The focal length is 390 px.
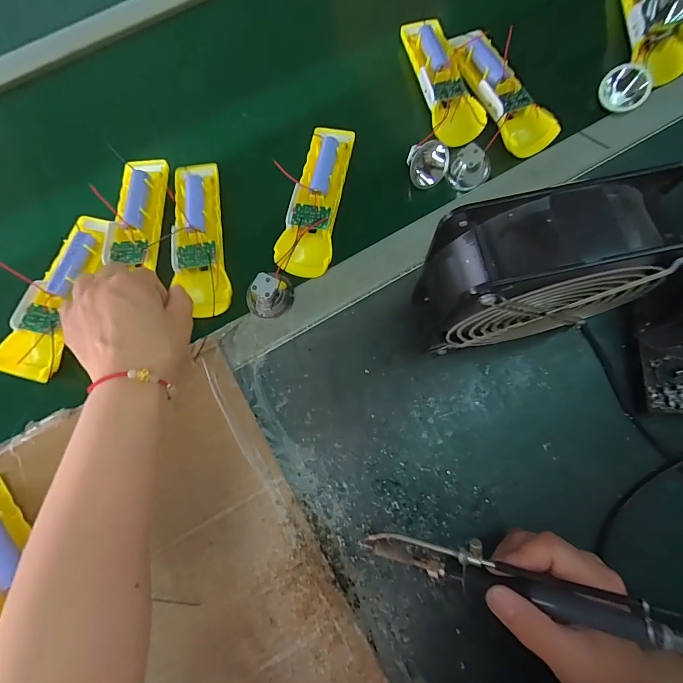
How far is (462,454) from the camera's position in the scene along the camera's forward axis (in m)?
0.320

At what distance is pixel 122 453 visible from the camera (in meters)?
0.226

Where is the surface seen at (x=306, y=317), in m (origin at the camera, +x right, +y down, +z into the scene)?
(-0.031, -0.022, 0.355)

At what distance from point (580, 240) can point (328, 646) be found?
0.313 m

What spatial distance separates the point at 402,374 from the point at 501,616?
0.579ft

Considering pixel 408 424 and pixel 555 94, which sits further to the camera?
pixel 555 94

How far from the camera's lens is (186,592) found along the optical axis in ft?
0.960

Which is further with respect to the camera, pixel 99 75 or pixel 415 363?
pixel 99 75

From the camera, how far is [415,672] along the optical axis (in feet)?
0.918

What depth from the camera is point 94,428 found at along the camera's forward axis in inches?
9.15

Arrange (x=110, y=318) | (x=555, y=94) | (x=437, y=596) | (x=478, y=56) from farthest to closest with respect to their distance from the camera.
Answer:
(x=555, y=94), (x=478, y=56), (x=437, y=596), (x=110, y=318)

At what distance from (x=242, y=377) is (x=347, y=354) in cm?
9.4

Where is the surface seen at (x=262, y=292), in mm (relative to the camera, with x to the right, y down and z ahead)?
(-68, -42, 335)

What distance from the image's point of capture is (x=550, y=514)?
30.5cm

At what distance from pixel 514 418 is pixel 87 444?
30.9 cm

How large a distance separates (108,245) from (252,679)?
1.205ft

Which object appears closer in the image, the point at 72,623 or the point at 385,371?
the point at 72,623

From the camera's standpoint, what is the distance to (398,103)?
0.443 metres

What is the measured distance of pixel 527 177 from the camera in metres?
0.356

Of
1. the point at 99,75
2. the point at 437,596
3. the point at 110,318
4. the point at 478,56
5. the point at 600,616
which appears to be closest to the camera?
the point at 600,616

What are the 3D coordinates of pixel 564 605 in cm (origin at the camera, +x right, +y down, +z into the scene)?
(13.0, 15.4, 22.8)

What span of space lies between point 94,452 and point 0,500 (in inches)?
6.45

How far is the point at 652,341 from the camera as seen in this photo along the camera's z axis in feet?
1.057
